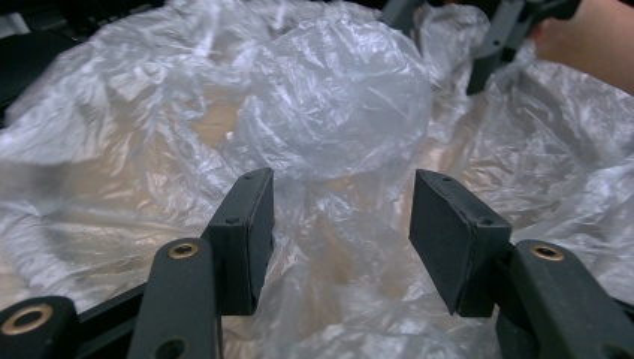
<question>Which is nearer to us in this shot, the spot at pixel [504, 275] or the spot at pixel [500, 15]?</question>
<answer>The spot at pixel [504, 275] is closest.</answer>
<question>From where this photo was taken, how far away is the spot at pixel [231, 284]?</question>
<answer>The spot at pixel [231, 284] sits about 74 mm away.</answer>
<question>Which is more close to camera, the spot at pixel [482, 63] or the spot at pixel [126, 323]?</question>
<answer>It's the spot at pixel [126, 323].</answer>
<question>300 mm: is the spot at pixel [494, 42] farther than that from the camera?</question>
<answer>No</answer>
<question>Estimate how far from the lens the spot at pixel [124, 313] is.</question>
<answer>It's about 64 mm away.</answer>
